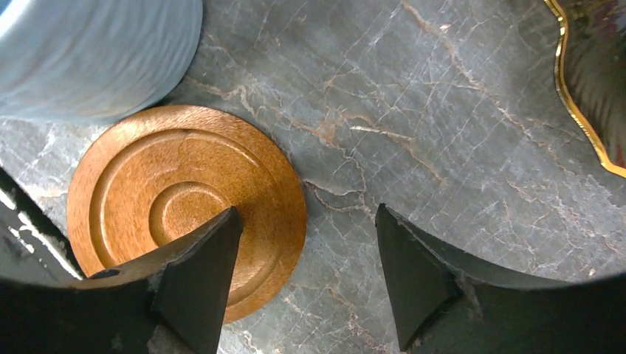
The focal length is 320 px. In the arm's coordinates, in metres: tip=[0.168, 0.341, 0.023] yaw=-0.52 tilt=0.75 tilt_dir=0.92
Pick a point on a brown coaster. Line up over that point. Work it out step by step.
Brown coaster: at (181, 162)
Spot straight below the gripper: (305, 208)
Error right in the image ~ -0.058 m
Error up in the image ~ 0.025 m
Image right, in the arm's axes = (cos(yaw), sin(yaw)) = (cos(-0.52), sin(-0.52)) = (0.868, -0.497)
Image up, in the arm's axes = (-sin(yaw), cos(yaw)) = (0.497, 0.868)
Move = error right * image right + error up * image up = -0.058 * (0.868, -0.497) + 0.025 * (0.497, 0.868) = (-0.038, 0.051) m
New position = tip + move = (0.168, 0.341) + (-0.038, 0.051) = (0.130, 0.392) m
Distance to move = sqrt((-0.038)**2 + 0.051**2) = 0.064 m
Lined up already (within 0.02 m)? 0.064 >= 0.02, so no
